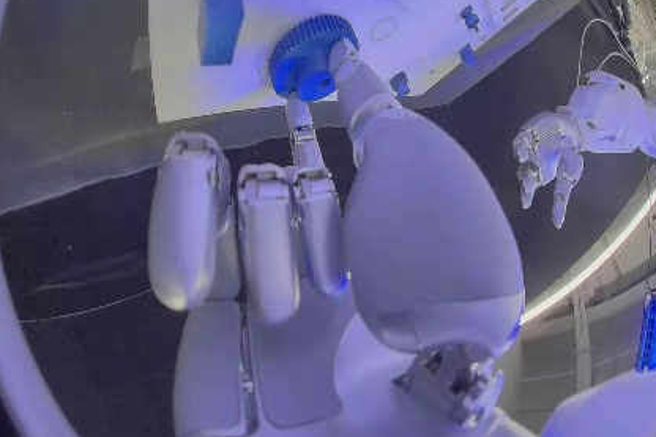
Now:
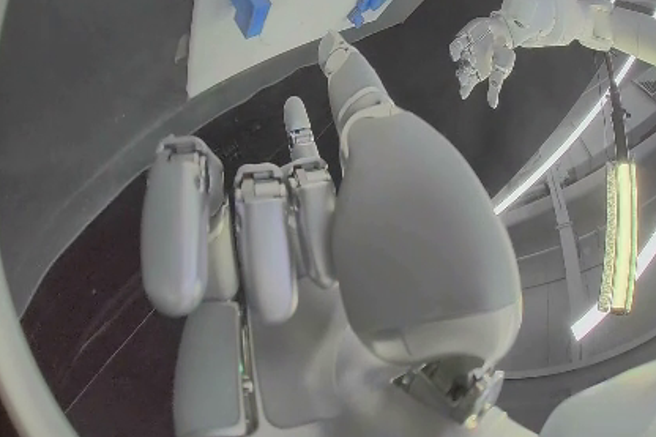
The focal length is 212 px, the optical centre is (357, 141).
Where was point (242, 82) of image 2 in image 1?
[240, 125]
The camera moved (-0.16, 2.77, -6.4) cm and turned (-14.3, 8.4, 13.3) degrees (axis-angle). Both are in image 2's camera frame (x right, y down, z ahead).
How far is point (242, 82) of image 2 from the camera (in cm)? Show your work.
Same point in image 1: (240, 125)
Lens distortion: too large to triangulate
Estimated depth ≈ 21.0 cm
